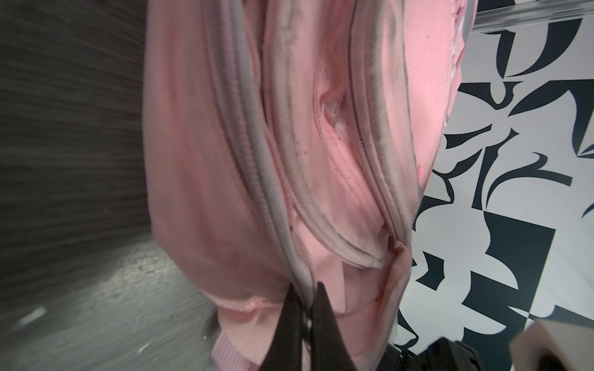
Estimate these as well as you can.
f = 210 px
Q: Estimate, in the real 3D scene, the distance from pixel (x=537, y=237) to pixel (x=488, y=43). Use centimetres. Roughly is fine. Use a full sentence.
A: A straight line from pixel (x=537, y=237) to pixel (x=488, y=43) would be 50 centimetres long.
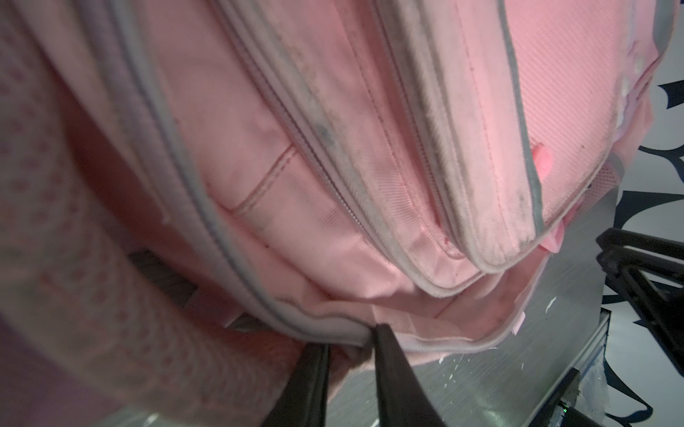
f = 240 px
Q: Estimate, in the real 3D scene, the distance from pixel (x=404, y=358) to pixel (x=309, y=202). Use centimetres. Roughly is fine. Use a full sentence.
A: A straight line from pixel (x=404, y=358) to pixel (x=309, y=202) would be 5 centimetres long.
